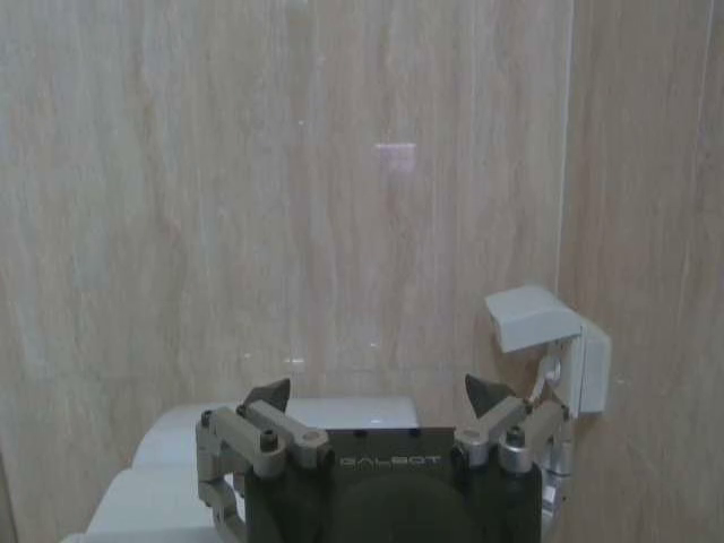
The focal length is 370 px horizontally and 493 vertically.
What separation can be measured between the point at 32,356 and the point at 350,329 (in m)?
0.599

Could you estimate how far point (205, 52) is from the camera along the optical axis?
597 mm

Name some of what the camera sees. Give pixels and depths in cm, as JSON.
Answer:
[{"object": "white wall box", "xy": [543, 322], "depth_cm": 51.7}]

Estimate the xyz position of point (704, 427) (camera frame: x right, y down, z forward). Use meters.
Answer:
(0.352, 0.117, 0.377)

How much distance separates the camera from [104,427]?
0.699 m

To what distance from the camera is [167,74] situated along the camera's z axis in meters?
0.602

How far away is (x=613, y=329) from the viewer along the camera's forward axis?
0.508 metres

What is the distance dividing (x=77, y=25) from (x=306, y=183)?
1.369 ft

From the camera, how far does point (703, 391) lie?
0.376 m

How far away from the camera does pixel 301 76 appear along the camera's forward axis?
0.602 meters

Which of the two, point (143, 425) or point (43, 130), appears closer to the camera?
point (43, 130)

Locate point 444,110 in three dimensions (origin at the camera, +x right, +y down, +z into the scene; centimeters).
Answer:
(13.1, -21.0, 61.0)

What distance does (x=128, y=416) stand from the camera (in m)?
0.696

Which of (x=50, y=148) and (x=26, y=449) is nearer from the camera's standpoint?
(x=50, y=148)

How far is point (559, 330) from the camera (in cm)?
51.6

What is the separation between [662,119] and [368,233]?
414mm

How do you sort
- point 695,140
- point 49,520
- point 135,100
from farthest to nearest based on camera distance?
point 49,520
point 135,100
point 695,140

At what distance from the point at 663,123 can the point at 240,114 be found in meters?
0.592
